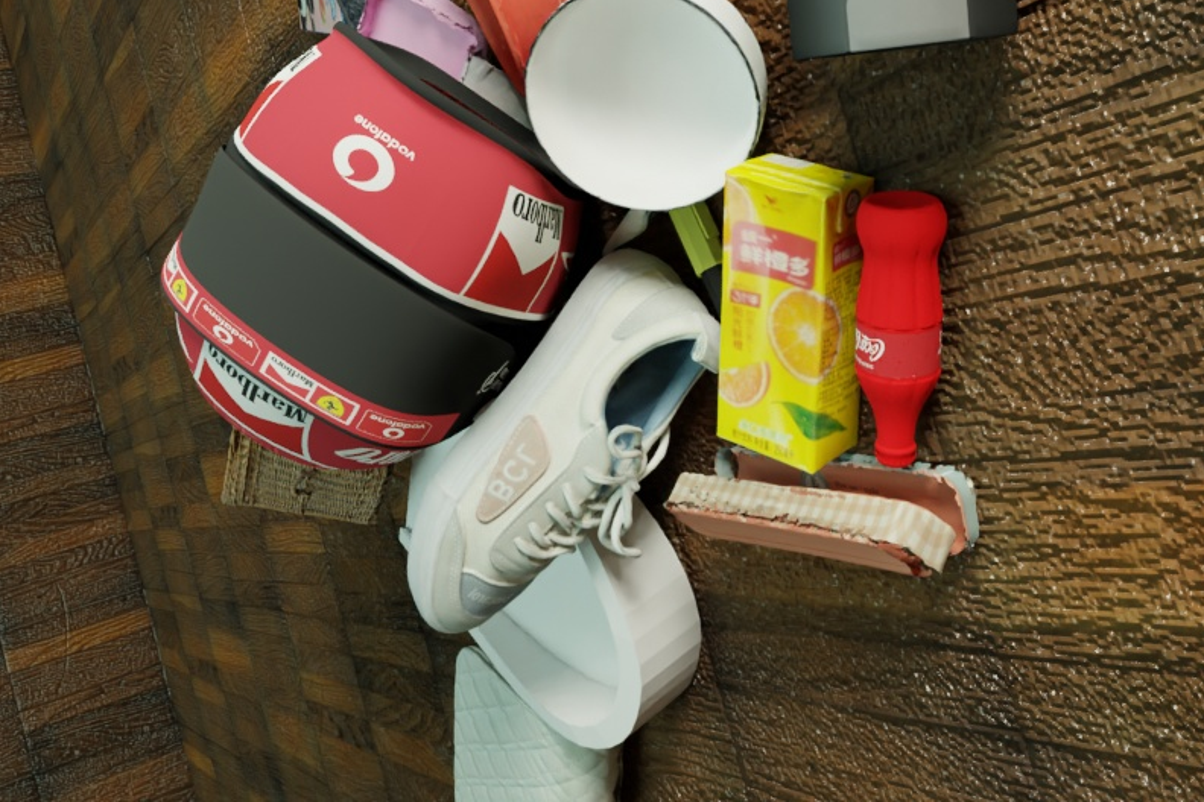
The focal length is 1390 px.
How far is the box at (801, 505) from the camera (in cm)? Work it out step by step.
Opposite edges: (668, 497), (978, 535)
Real size parallel to the image plane ≈ 14.9 cm
Apparent size = √((978 - 668)² + (535 - 497)²) = 312 px
Distance = focal length × real size / apparent size = 1390 × 14.9 / 312 = 66.4 cm
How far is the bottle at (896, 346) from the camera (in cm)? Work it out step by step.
Opposite edges: (901, 191), (901, 467)
Real size parallel to the image plane ≈ 11.7 cm
Apparent size = 467 - 191 = 276 px
Distance = focal length × real size / apparent size = 1390 × 11.7 / 276 = 58.9 cm
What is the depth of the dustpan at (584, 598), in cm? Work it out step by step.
Opposite edges: (454, 437), (663, 708)
Real size parallel to the image plane ≈ 21.6 cm
Apparent size = √((663 - 454)² + (708 - 437)²) = 342 px
Distance = focal length × real size / apparent size = 1390 × 21.6 / 342 = 87.8 cm
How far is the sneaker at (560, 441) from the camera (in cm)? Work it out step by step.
Opposite edges: (705, 305), (424, 620)
Real size parallel to the image plane ≈ 22.5 cm
Apparent size = √((705 - 424)² + (620 - 305)²) = 422 px
Distance = focal length × real size / apparent size = 1390 × 22.5 / 422 = 74.1 cm
